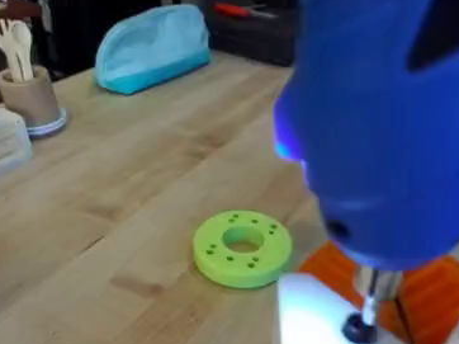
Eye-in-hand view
Query: Is the breadth of the lime-green disc smaller than 65 mm?
Result: No.
Query: What's the range from the camera to the lime-green disc? A rough figure will do. Use a full sentence.
Result: Measured from the camera, the lime-green disc is 431 mm away.
